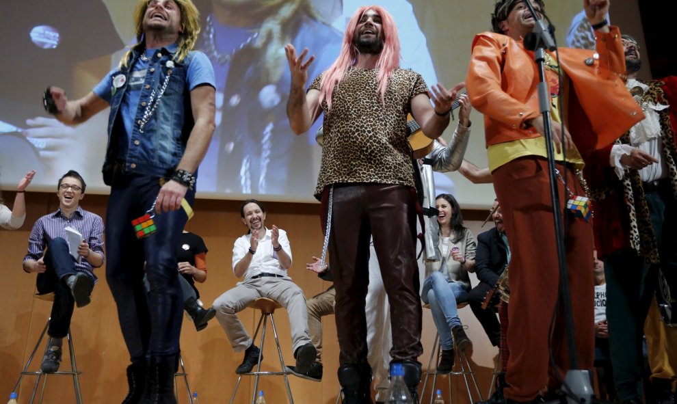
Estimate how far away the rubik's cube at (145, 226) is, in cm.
188.1
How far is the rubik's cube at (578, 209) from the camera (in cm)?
200.2
